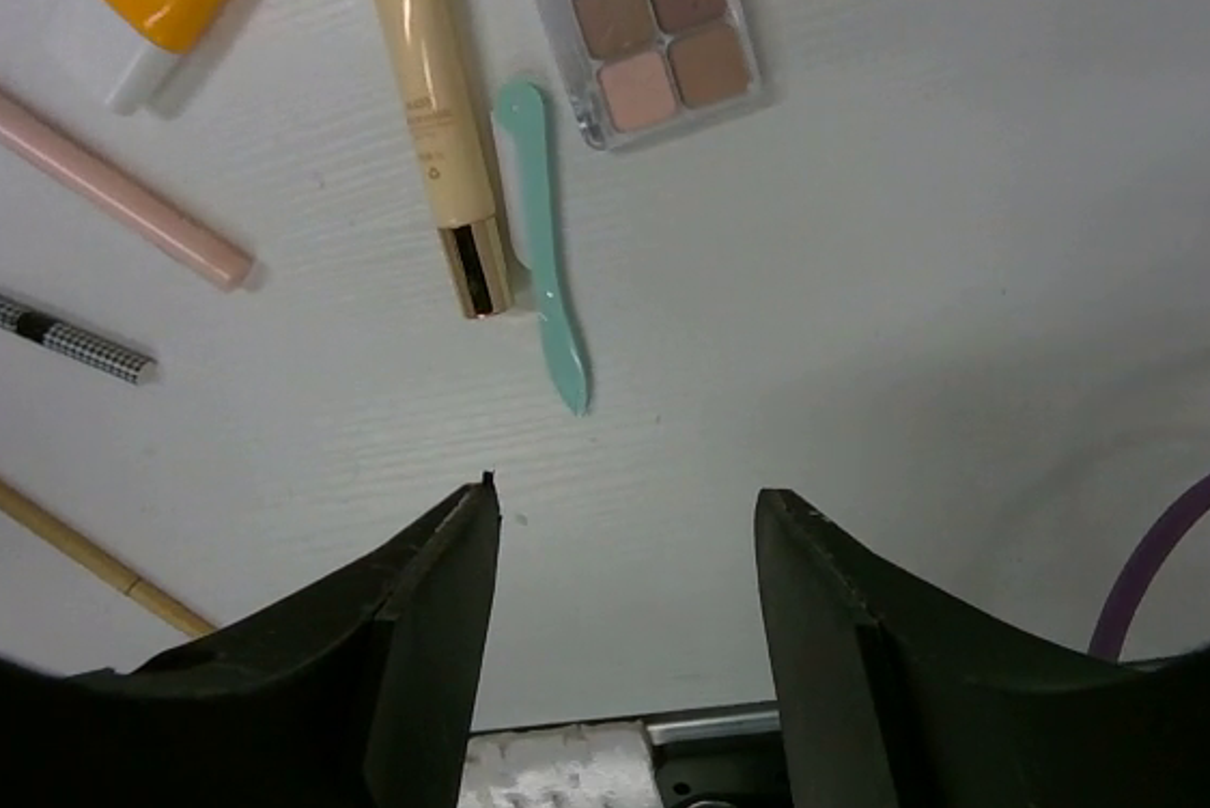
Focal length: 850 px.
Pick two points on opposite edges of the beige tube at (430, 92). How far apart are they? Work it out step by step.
Actual size ≈ 1.8 cm
Endpoints: (406, 98), (466, 84)
Size in pixels = √((466 − 406)² + (98 − 84)²) = 62 px
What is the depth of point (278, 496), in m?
0.309
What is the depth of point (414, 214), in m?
0.263
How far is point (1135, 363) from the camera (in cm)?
25.2
